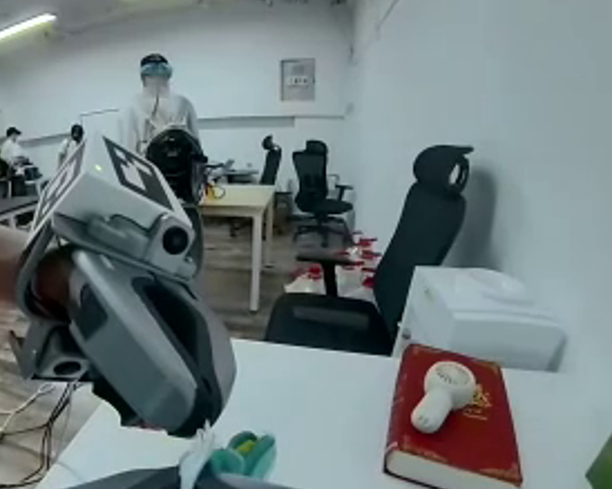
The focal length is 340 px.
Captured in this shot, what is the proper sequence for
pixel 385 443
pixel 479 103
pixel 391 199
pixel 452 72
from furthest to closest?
pixel 391 199, pixel 452 72, pixel 479 103, pixel 385 443

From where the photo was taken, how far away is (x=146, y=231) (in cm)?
19.7

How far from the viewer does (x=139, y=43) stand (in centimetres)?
450.9

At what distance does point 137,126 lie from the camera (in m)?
1.76

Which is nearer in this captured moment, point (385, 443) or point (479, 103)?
point (385, 443)

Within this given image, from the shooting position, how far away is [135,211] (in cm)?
18.7

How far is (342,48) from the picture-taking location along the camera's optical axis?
4.81m

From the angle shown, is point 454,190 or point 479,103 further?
point 479,103

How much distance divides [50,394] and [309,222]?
3.90m

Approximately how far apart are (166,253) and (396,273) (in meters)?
1.24

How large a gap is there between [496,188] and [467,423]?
3.007ft

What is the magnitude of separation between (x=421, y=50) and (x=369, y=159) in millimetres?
1681

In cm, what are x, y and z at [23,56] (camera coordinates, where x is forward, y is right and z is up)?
(428.9, -451.4, 359.0)

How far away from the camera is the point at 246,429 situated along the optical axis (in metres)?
0.44

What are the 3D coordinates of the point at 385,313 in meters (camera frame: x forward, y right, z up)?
(1.356, 0.316, -0.262)

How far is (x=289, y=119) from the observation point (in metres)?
5.03

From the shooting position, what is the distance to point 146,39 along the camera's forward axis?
451.0 cm

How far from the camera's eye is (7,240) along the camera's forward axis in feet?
0.64

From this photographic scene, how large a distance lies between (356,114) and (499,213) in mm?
3726

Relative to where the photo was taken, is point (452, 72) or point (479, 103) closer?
point (479, 103)

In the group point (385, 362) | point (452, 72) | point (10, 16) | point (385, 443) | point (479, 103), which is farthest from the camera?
point (10, 16)

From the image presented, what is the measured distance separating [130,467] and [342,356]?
44.8 cm

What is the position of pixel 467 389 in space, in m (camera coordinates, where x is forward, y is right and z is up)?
(0.475, 0.246, -0.198)
